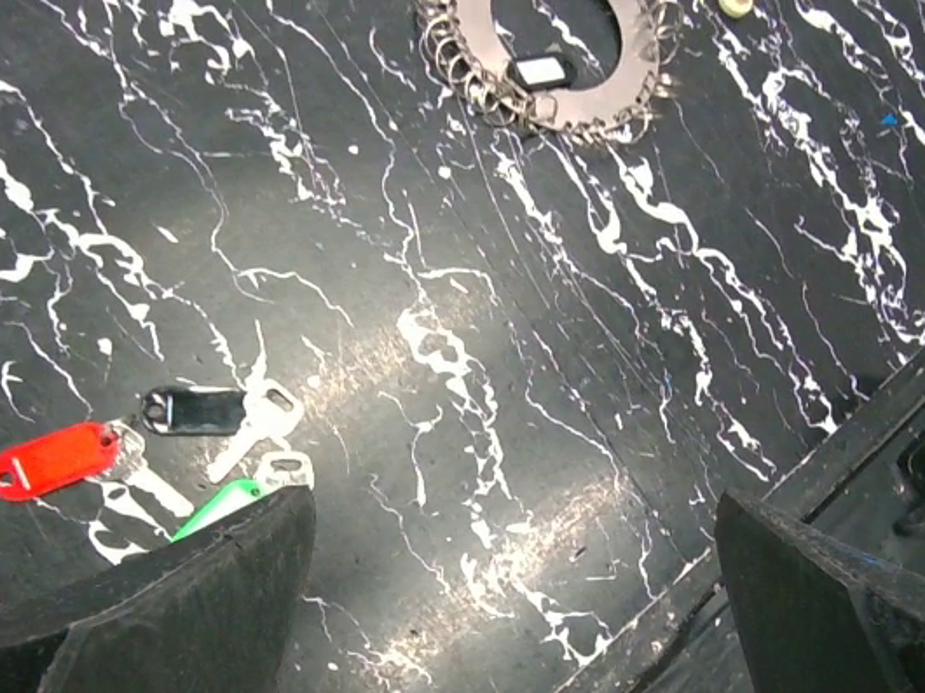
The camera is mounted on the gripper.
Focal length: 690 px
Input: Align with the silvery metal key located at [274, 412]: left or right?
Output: I'd say left.
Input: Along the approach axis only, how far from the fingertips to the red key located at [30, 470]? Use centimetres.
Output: Something like 8.3 centimetres.
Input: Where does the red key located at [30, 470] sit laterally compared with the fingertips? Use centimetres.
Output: 20.4 centimetres left, roughly.
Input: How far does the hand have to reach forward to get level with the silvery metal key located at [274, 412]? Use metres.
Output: Still 0.128 metres.
